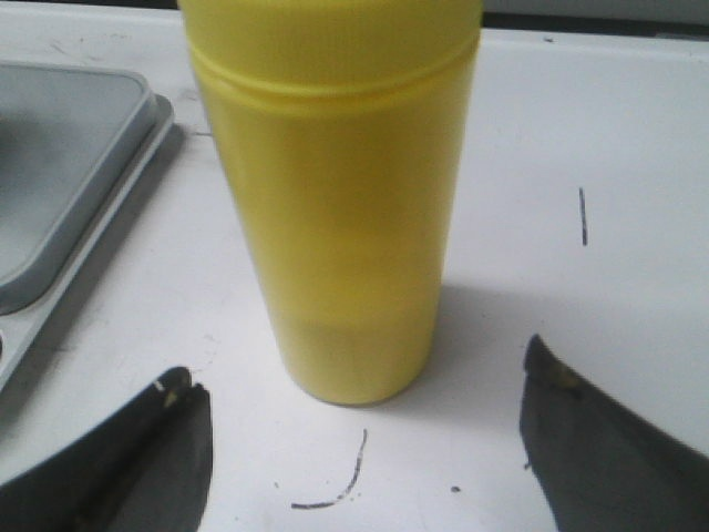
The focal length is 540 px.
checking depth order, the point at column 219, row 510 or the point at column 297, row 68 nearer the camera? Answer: The point at column 297, row 68
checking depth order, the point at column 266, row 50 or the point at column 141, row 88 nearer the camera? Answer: The point at column 266, row 50
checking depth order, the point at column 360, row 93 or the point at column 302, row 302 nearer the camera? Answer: The point at column 360, row 93
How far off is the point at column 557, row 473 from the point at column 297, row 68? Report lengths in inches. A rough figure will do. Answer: 3 inches
